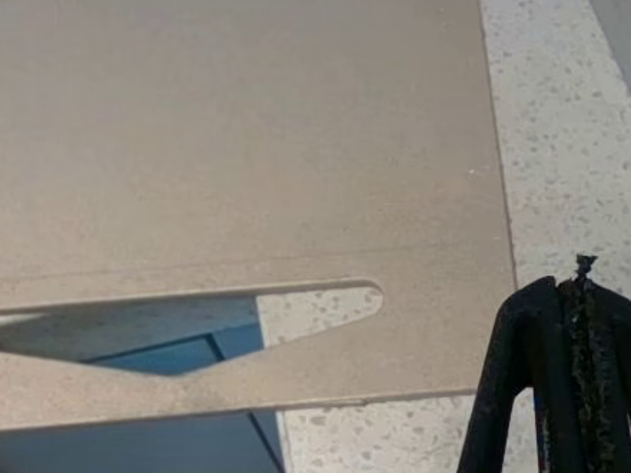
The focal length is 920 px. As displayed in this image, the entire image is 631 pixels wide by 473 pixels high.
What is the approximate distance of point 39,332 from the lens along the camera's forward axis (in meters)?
0.36

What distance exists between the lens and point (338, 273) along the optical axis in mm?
347

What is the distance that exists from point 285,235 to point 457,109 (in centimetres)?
9.0

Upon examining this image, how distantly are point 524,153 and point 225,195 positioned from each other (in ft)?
0.39

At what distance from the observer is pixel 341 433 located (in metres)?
0.31

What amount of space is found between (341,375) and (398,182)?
0.283 ft

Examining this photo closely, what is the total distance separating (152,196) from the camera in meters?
0.38

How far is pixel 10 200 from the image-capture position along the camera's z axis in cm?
38.8

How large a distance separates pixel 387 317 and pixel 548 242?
0.07 metres

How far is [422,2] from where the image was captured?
421 mm

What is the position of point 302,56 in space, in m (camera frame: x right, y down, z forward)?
(-0.003, -0.076, 0.411)

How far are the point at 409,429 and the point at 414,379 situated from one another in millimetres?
18

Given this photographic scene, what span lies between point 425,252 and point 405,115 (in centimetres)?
6.8

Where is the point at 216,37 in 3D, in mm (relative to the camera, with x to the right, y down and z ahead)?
(-40, -85, 424)

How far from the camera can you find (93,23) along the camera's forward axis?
1.437ft

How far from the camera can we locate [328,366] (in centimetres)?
32.5

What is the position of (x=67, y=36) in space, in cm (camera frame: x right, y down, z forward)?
(-10.4, -8.5, 43.6)

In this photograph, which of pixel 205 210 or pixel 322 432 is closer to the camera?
pixel 322 432

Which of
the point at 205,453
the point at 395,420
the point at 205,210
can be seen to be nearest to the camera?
the point at 395,420

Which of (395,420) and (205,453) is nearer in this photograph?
(395,420)

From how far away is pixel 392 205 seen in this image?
361 mm

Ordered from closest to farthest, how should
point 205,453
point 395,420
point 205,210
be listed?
1. point 395,420
2. point 205,210
3. point 205,453
